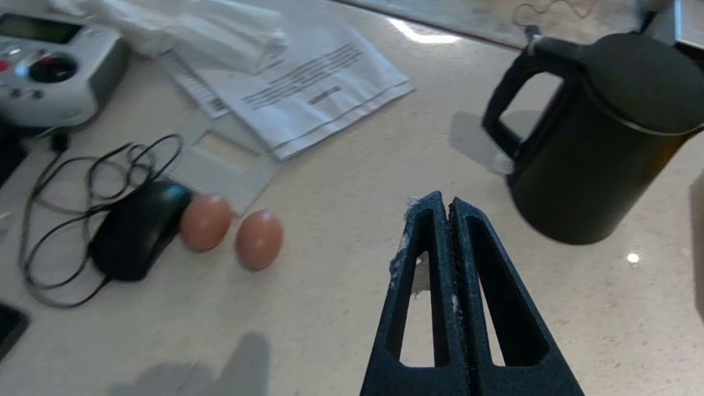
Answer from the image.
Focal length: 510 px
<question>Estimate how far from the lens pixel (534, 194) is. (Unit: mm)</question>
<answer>About 534 millimetres</answer>
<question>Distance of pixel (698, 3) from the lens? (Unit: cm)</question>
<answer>About 174.4 centimetres</answer>
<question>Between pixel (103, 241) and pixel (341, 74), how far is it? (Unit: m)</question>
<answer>About 0.347 metres</answer>
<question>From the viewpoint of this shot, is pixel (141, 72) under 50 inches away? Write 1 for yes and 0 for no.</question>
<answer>1</answer>
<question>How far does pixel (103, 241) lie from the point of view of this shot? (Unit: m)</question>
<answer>About 0.495 metres</answer>
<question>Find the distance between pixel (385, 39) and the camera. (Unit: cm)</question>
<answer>About 72.3 centimetres</answer>
